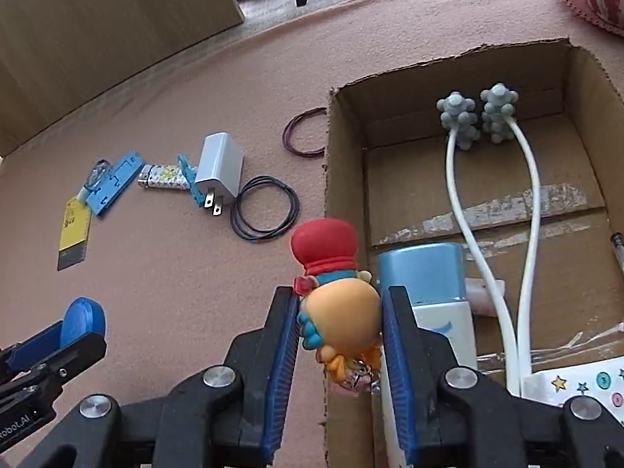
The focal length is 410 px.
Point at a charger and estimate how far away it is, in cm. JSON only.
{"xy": [220, 167], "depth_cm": 30.9}
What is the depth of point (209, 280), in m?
0.298
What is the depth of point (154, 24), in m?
0.475
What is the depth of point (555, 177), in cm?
24.0
